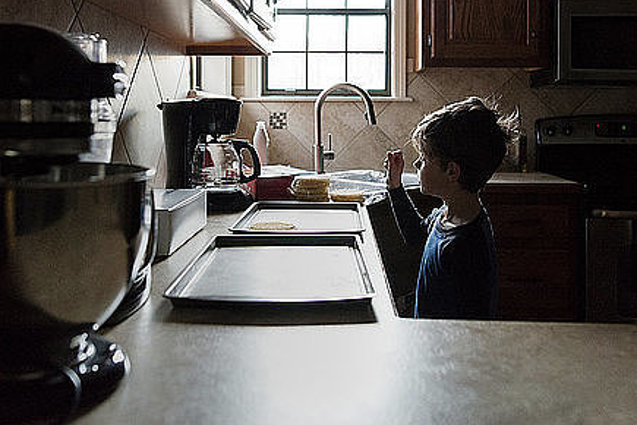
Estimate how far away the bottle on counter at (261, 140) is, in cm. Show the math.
Opposite edges: (263, 121), (261, 165)
Actual size ~ 22.2 cm
Size in pixels = sqrt((263 - 261)**2 + (165 - 121)**2) = 44 px
Focal length ~ 720 px
Depth = focal length * actual size / size in pixels = 720 * 22.2 / 44 = 363.3 cm
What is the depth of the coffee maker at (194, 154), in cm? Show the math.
Opposite edges: (210, 96), (210, 213)
Actual size ~ 31.0 cm
Size in pixels = 213 - 96 = 117 px
Depth = focal length * actual size / size in pixels = 720 * 31.0 / 117 = 190.8 cm
